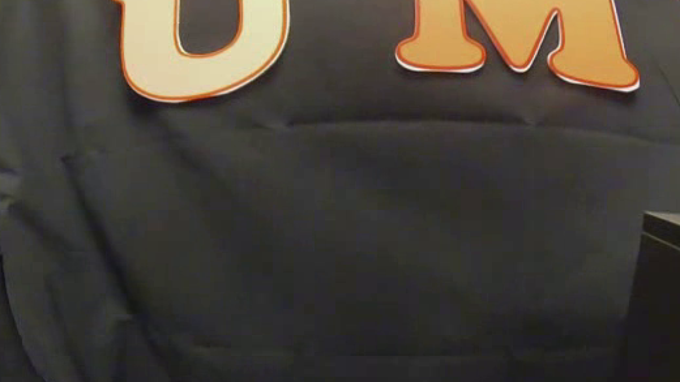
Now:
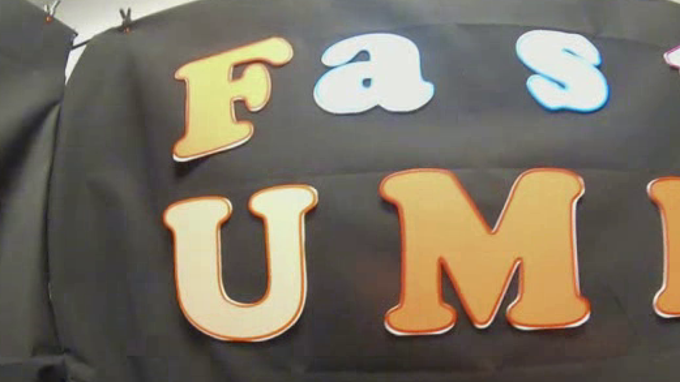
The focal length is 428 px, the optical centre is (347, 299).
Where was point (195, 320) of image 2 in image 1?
[141, 86]
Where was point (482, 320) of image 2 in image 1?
[518, 62]
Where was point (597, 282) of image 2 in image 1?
[643, 53]
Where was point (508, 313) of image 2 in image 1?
[549, 60]
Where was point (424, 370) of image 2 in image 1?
[448, 119]
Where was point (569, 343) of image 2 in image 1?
[620, 111]
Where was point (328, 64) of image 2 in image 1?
out of view
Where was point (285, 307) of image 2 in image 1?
[260, 47]
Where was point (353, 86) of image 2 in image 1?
out of view
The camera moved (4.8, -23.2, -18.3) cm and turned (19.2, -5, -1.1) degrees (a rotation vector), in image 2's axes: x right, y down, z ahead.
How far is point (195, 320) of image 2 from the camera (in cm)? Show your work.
In image 1: (141, 86)
Lens distortion: too large to triangulate
Estimated depth ≈ 84.3 cm
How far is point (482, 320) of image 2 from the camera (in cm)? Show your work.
In image 1: (518, 62)
Lens distortion: too large to triangulate
Estimated depth ≈ 72.5 cm
